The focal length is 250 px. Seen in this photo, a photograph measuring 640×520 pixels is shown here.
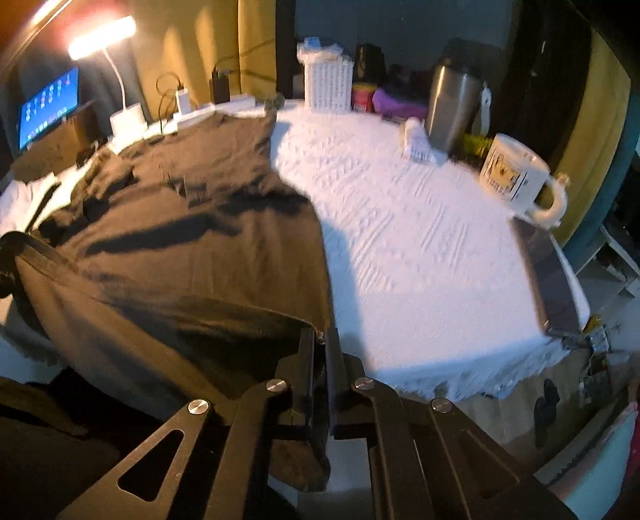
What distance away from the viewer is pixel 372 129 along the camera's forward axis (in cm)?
38.1

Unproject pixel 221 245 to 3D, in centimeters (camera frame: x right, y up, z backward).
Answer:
(-8.5, 2.5, -20.5)

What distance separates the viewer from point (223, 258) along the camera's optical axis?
0.647 feet

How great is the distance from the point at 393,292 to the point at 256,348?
11.0 cm

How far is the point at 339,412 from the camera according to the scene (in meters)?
0.069

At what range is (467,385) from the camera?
182mm

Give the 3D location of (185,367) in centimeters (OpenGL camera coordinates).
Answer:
(-8.9, -6.3, -13.9)

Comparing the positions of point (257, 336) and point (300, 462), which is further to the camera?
point (257, 336)

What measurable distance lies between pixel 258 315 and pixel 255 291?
1.40 inches

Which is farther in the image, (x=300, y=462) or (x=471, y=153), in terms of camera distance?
(x=471, y=153)

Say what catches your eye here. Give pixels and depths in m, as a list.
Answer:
- steel tumbler (451,108): 0.280 m
- white basket (327,80): 0.377 m

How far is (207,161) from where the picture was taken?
293 mm

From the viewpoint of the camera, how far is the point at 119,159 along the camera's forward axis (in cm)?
30.4

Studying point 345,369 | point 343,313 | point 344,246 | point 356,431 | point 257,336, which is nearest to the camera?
point 356,431

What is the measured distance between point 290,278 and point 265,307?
0.030 metres

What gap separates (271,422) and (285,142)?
0.370 m

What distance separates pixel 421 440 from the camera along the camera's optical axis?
6.0cm

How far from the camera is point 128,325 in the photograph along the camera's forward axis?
0.146 meters
